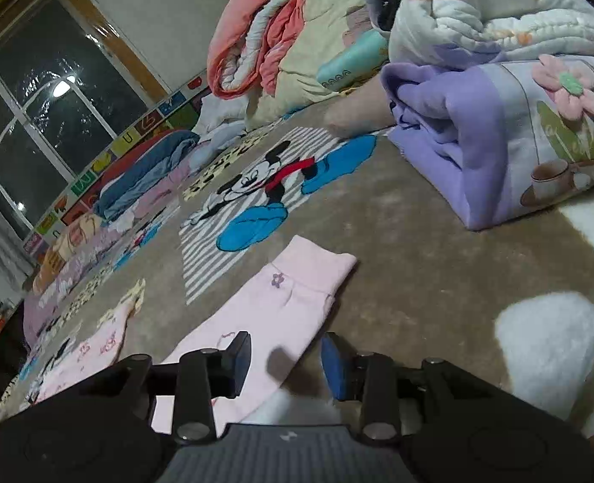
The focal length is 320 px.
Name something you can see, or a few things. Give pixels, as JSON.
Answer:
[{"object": "dark window", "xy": [35, 117]}]

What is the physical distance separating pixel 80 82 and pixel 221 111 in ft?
3.453

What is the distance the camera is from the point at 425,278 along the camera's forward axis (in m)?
0.150

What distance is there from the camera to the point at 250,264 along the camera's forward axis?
0.267 meters

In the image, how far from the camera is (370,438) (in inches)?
2.06

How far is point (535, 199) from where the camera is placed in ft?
0.414

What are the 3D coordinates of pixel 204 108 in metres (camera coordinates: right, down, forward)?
(-0.470, -0.695, 1.496)

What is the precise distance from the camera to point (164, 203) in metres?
1.045

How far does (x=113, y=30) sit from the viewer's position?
53.45 inches

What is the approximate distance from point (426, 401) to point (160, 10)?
2179 mm

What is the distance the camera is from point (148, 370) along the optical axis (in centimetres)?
7.8

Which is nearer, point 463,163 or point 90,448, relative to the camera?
point 90,448

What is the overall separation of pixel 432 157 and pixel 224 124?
1237 millimetres

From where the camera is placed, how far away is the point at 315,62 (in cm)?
63.8

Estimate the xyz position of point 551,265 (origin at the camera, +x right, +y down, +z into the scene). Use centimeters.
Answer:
(11.8, 0.9, 11.1)

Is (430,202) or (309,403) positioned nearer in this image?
(309,403)

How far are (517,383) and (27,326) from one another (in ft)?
6.521

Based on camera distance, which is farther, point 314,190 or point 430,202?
point 314,190
